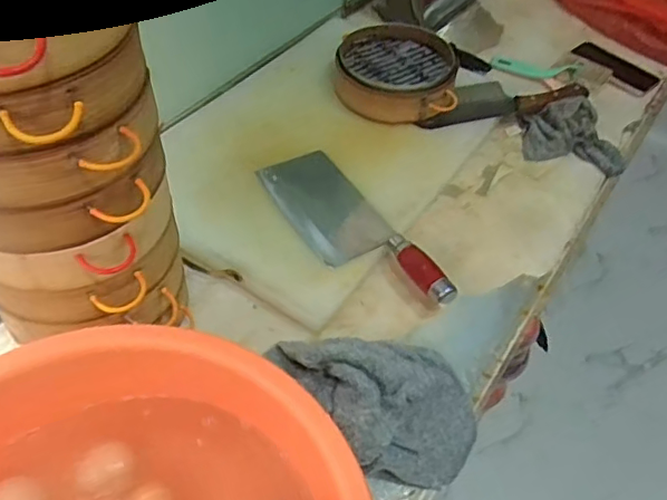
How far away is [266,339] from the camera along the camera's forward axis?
0.652 metres

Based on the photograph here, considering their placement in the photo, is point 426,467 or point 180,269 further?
point 180,269

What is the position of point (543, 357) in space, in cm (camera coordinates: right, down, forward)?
(49.0, 25.1, 144.2)

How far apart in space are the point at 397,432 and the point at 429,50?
600mm

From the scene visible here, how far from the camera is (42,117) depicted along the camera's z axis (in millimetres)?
390

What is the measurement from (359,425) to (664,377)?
3.993 ft

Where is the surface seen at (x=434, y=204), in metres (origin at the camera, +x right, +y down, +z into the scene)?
(0.131, -0.059, 0.805)

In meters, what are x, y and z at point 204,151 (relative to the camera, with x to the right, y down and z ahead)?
(-0.170, -0.130, 0.814)

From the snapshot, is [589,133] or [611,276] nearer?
[589,133]

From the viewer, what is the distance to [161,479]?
1.604ft

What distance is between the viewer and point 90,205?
46.1 centimetres

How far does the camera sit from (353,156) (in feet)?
2.699

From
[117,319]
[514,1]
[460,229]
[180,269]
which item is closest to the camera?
[117,319]

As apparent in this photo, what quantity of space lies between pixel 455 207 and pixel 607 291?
992 mm

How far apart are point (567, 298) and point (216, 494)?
3.964 feet

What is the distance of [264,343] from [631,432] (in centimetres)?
117.1

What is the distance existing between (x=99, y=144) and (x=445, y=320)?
0.408 meters

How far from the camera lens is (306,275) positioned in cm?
69.9

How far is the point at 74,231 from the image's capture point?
469 mm

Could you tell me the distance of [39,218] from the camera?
0.455m

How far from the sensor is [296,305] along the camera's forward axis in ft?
2.204

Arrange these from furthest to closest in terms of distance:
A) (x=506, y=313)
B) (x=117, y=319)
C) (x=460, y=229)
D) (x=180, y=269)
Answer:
1. (x=460, y=229)
2. (x=506, y=313)
3. (x=180, y=269)
4. (x=117, y=319)

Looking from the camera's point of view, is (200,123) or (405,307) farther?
(200,123)
